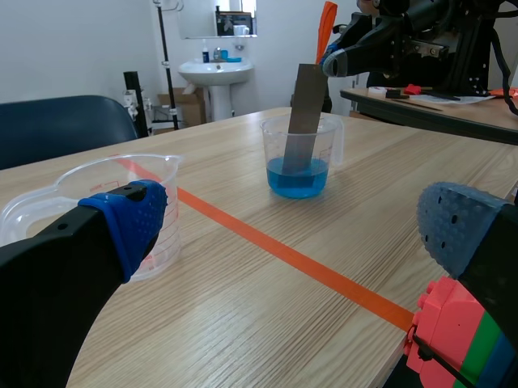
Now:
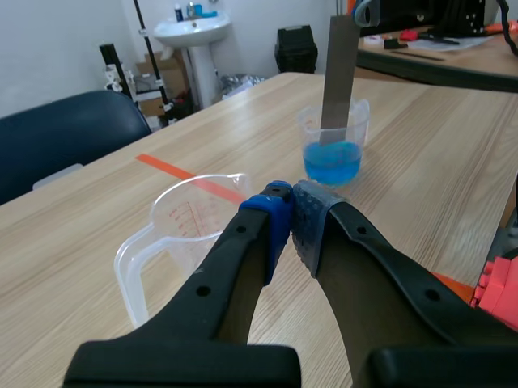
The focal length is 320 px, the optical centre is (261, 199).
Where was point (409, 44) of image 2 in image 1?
[411, 96]
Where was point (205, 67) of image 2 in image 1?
[223, 106]
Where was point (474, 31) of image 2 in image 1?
[477, 92]
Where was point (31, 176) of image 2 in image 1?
[5, 164]
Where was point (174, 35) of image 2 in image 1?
[197, 72]
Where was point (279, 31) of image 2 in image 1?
hidden
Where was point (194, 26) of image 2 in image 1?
[218, 67]
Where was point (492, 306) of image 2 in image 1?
[430, 335]
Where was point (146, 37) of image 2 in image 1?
[167, 68]
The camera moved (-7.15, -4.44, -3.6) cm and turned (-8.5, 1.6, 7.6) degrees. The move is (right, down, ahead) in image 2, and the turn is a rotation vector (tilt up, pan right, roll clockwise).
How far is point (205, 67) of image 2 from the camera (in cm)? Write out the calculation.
In image 1: (223, 106)
Lens distortion: small
Without the rotation = (223, 106) rotated by (8.5, -1.6, -7.6) degrees = (196, 58)
Parallax in x = 196 − 205 = -9 px, too small to triangulate
Depth ≈ 246.5 cm
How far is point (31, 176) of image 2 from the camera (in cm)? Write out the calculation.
In image 1: (5, 164)
Lens distortion: small
Without the rotation = (5, 164) rotated by (8.5, -1.6, -7.6) degrees = (-21, 150)
Parallax in x = -21 − 31 = -52 px
Pixels from centre = -21 − 261 = -282 px
Depth = (focal length × move right − pixels from centre × move ahead) ÷ parallax = (320 × (-7.15) − (-282) × (-3.6)) ÷ (-52) = (-2288 − 1015.2) ÷ (-52) = -3303.2 ÷ (-52) = 63.5 cm
